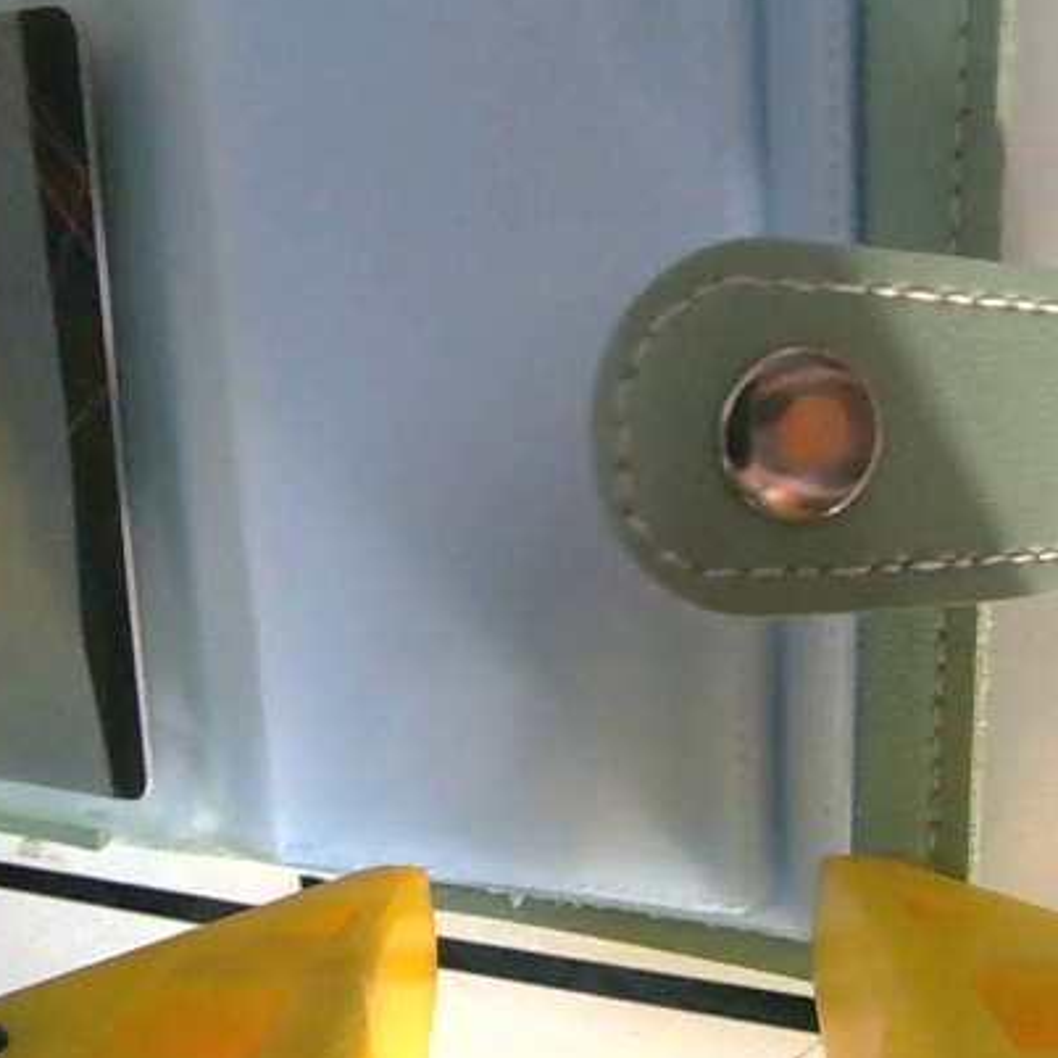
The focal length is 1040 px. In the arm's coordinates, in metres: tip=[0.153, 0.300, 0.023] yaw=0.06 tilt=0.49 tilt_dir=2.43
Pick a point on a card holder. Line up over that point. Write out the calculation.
Card holder: at (419, 138)
Spot straight below the gripper: (642, 891)
Error right in the picture ≈ -0.019 m
Error up in the picture ≈ 0.070 m
Picture right, in the arm's axes = (cos(yaw), sin(yaw)) = (cos(0.06), sin(0.06)) = (0.998, 0.060)
Picture up, in the arm's axes = (-sin(yaw), cos(yaw)) = (-0.060, 0.998)
Move = error right × picture right + error up × picture up = -0.019 × (0.998, 0.060) + 0.070 × (-0.060, 0.998) = (-0.023, 0.069) m
Goal = tip + move = (0.153, 0.300) + (-0.023, 0.069) = (0.130, 0.369) m
Distance to move = √((-0.023)² + 0.069²) = 0.073 m
Lined up before the move (within 0.02 m)? 0.073 ≥ 0.02, so no
